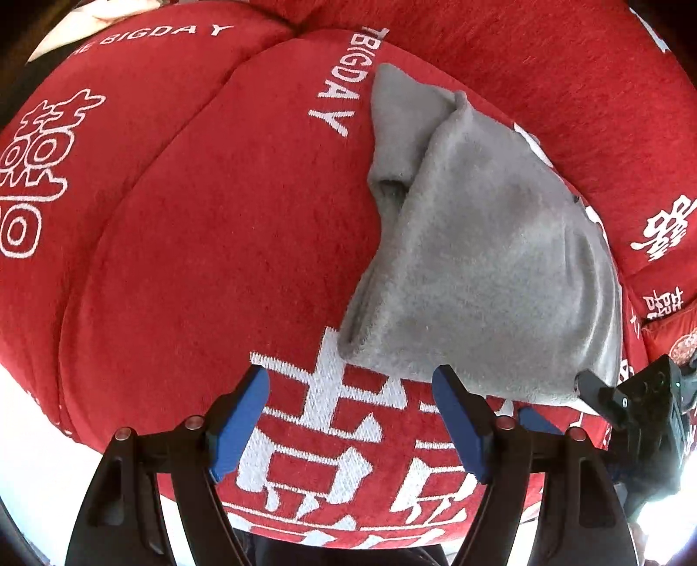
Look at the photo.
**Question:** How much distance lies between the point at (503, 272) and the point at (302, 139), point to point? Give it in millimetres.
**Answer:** Looks like 169 mm.

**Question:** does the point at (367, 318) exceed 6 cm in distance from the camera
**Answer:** yep

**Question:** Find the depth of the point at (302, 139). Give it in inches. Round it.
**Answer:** It's about 6 in away.

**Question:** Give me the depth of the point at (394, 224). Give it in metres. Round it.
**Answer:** The camera is 0.15 m from the point at (394, 224).

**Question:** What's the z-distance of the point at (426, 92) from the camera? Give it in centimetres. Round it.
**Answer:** Roughly 19 cm.

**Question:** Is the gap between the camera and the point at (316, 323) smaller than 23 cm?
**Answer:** yep

